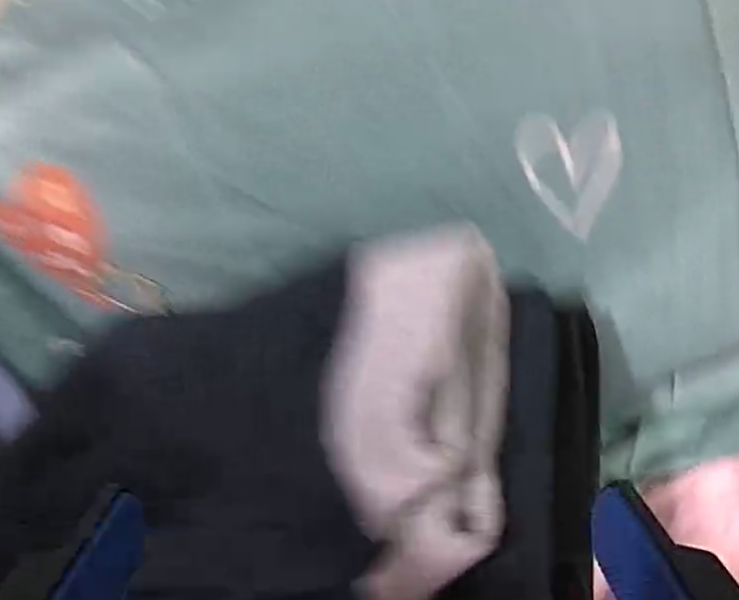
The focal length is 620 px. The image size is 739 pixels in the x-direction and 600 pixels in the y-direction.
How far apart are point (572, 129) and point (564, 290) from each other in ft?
0.271

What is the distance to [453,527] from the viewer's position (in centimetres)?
18.3

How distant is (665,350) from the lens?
288 millimetres

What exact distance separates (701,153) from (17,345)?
546mm

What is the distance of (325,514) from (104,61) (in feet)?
0.873

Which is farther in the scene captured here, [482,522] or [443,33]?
[443,33]

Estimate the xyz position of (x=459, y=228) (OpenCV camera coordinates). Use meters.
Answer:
(0.045, -0.036, 0.302)

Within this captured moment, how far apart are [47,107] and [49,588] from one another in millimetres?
339

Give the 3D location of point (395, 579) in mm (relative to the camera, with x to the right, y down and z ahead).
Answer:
(8, 89, 182)

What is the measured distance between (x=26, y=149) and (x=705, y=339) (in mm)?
425

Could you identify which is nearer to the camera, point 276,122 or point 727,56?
point 727,56

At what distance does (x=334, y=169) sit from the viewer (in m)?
0.304

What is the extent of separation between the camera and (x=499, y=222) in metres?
0.292

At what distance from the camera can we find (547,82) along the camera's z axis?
24.4cm

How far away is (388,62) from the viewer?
262 millimetres

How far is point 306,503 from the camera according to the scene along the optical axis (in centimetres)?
20.3

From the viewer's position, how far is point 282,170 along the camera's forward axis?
1.030 ft

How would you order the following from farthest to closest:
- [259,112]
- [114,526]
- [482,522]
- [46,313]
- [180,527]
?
[46,313] → [259,112] → [180,527] → [482,522] → [114,526]

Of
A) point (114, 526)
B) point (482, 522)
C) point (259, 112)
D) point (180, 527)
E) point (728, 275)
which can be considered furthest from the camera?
point (259, 112)

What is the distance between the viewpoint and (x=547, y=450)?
7.93 inches

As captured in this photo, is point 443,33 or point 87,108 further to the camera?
point 87,108

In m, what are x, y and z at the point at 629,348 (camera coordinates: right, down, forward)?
(0.133, 0.024, 0.293)

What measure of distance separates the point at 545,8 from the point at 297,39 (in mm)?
113
